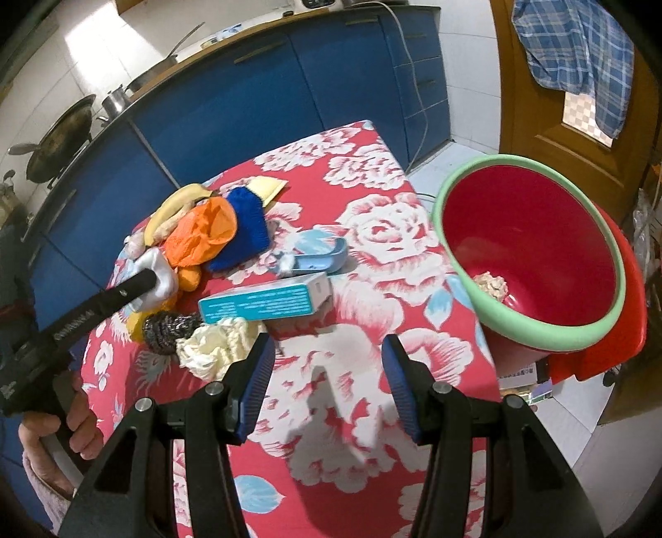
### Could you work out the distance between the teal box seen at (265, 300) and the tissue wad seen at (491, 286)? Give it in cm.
39.5 cm.

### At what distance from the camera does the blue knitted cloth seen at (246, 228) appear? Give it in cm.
23.7 cm.

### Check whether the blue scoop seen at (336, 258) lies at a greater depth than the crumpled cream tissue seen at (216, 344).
Yep.

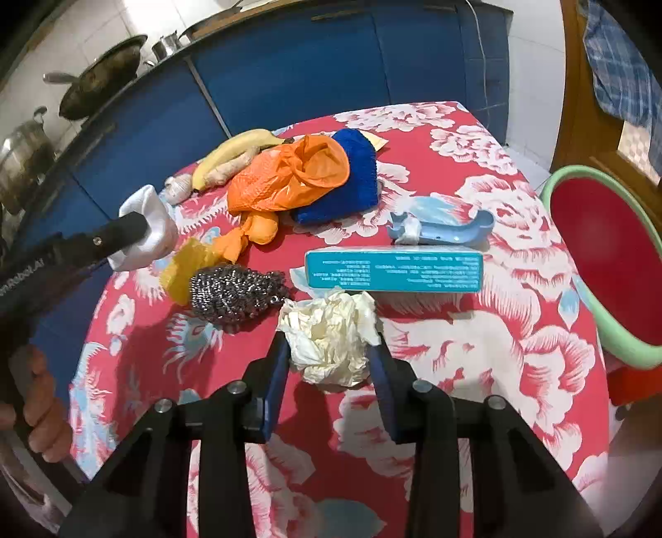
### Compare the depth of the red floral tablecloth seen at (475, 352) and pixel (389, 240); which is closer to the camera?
The red floral tablecloth seen at (475, 352).

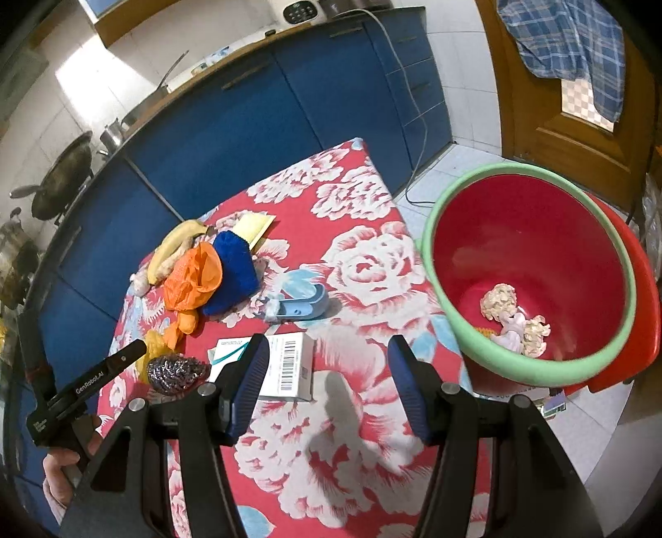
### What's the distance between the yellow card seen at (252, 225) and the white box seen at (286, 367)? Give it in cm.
19.6 cm.

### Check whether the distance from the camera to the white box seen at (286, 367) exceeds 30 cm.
Nope.

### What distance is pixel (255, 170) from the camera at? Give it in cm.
66.0 cm.

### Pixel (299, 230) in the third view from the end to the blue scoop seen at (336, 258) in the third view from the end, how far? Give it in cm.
7.8 cm.

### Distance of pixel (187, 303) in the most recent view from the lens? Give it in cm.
23.8 cm.

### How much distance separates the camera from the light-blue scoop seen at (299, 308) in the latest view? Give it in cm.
21.4 cm.

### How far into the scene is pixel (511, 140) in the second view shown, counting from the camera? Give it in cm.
94.5 cm.

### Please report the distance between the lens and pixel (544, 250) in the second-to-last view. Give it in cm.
13.7 cm.

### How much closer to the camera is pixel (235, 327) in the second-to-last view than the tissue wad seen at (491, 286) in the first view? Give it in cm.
20.6 cm.

